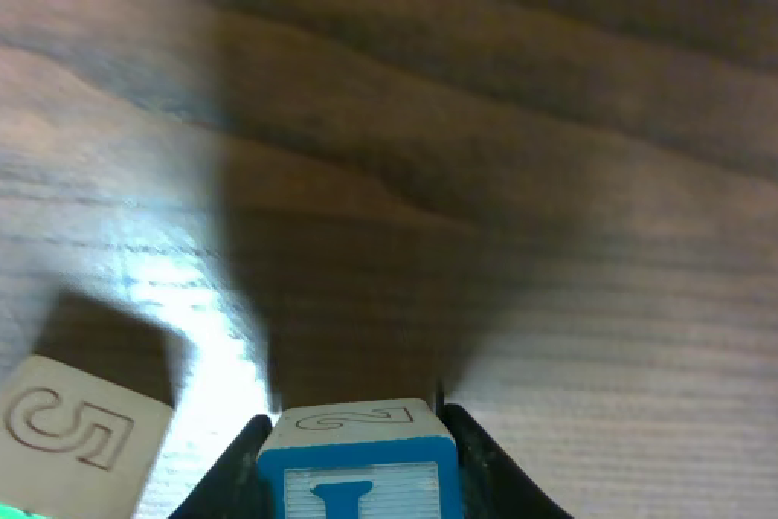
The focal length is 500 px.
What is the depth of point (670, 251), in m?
0.09
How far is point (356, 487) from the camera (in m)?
0.07
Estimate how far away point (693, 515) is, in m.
0.12
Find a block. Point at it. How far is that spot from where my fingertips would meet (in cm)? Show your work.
Where the fingertips would meet: at (346, 454), depth ≈ 9.5 cm
Block: at (357, 458), depth ≈ 7.4 cm
Ahead = object depth - fingertip depth = 7.4 - 9.5 = -2.1 cm
Right of the fingertips ≈ 0.2 cm
Down from the fingertips ≈ -0.7 cm
Straight-line distance = √(ahead² + right² + down²) = √((-2.1)² + 0.2² + (-0.7)²) = 2.2 cm
